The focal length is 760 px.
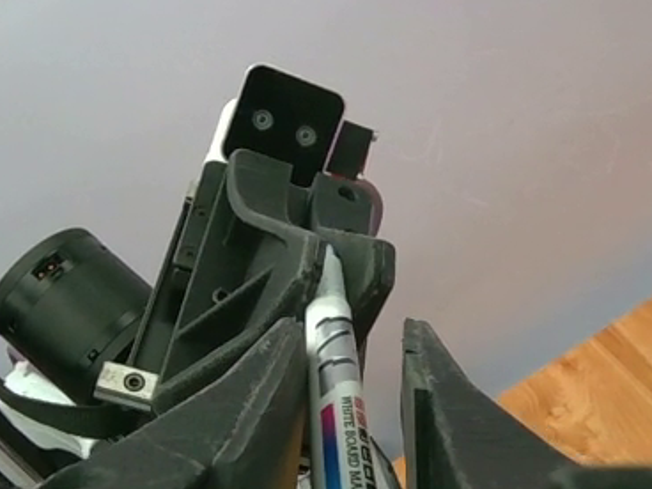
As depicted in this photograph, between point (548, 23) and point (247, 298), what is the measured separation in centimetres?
57.7

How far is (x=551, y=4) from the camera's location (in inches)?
26.92

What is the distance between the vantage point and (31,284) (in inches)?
12.20

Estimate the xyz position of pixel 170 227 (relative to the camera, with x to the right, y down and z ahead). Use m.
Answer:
(-0.137, -0.015, 0.699)

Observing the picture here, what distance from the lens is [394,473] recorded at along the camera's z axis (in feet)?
2.476

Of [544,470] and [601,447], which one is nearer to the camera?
[544,470]

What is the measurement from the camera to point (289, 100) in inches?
11.77

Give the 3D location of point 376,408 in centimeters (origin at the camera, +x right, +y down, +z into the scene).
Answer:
(5.6, 17.4, 80.7)

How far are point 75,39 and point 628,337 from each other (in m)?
0.574

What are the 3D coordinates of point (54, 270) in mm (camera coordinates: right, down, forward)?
(-108, 10, 313)

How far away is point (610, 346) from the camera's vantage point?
2.416 feet

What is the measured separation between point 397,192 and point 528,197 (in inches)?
5.36

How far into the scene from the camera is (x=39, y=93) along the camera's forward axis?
0.641 metres

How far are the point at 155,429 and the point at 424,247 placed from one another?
2.180ft

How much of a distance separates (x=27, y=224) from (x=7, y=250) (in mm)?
30

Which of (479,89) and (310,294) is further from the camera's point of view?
(479,89)

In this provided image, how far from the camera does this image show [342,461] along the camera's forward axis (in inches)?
4.64

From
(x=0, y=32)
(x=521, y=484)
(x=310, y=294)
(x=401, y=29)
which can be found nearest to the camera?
(x=521, y=484)

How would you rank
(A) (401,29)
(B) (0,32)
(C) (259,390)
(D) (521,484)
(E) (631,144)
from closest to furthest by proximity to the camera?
(D) (521,484) < (C) (259,390) < (B) (0,32) < (A) (401,29) < (E) (631,144)

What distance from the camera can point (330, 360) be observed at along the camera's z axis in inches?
5.54

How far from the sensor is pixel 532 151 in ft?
2.401

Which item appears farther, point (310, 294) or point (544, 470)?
point (310, 294)

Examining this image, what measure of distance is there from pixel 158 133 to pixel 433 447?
614 millimetres
